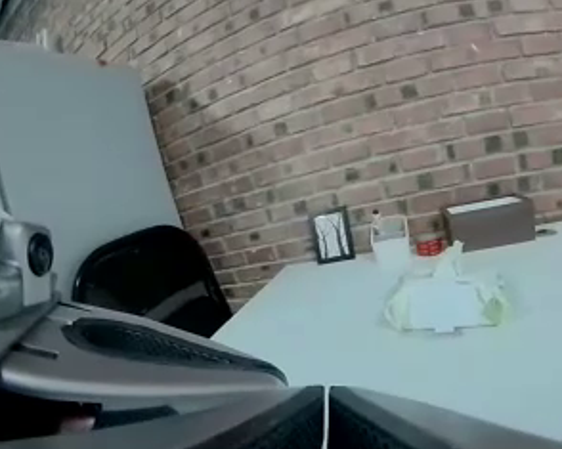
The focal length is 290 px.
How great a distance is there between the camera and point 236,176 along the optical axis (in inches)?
35.31

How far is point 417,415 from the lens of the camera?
66 mm

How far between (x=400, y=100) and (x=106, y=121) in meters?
0.770

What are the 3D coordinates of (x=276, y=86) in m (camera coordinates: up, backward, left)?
(0.383, -0.780, 0.021)

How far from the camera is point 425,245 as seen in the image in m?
0.611

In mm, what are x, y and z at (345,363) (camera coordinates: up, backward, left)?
(-190, -358, -83)

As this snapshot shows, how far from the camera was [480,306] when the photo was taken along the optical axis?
0.303m

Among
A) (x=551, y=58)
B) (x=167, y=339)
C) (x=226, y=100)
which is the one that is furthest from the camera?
(x=226, y=100)

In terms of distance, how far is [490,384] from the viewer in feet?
0.741

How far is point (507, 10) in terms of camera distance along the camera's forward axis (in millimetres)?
491

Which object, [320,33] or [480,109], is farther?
[320,33]

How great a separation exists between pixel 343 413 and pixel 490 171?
2.463 feet

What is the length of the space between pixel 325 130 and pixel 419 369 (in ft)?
2.069

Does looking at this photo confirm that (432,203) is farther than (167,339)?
Yes

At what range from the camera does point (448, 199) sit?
664 millimetres

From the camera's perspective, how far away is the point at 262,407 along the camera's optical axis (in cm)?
8.4

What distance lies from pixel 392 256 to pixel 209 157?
632 mm

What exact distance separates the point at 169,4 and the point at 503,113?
1064 millimetres

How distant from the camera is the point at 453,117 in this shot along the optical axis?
615mm

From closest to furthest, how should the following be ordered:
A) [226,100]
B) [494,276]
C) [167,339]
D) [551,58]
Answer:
[167,339], [494,276], [551,58], [226,100]

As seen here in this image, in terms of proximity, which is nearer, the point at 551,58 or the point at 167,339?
the point at 167,339

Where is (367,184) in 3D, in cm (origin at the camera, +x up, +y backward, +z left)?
(11.0, -74.3, -22.8)

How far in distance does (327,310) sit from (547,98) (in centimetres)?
73.7
